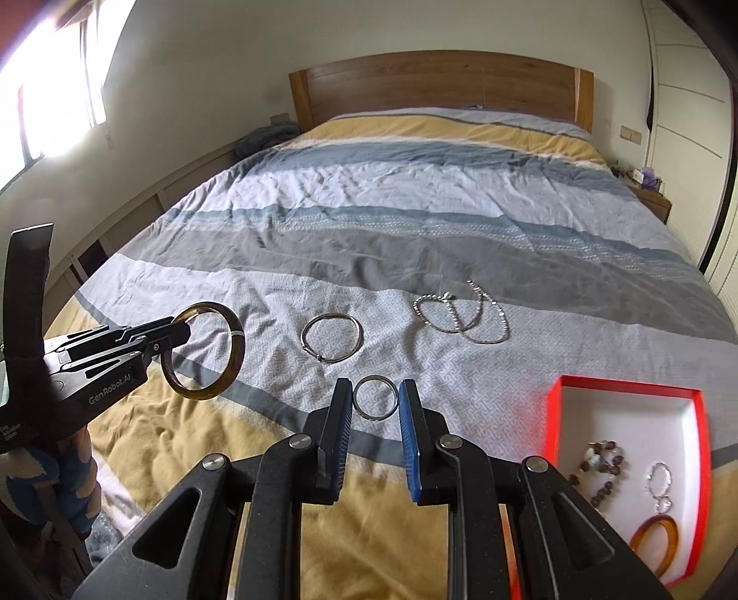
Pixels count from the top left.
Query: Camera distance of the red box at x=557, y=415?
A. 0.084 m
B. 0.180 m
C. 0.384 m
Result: B.
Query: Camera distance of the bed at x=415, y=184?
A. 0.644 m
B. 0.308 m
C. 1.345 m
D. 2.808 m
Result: A.
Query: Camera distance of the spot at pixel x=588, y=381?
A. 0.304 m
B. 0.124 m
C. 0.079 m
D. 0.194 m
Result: D.
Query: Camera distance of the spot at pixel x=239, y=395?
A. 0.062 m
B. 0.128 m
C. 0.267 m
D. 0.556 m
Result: C.
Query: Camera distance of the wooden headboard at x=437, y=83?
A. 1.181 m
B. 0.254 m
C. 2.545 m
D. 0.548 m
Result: A.
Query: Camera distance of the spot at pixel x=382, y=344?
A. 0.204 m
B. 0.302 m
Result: B.
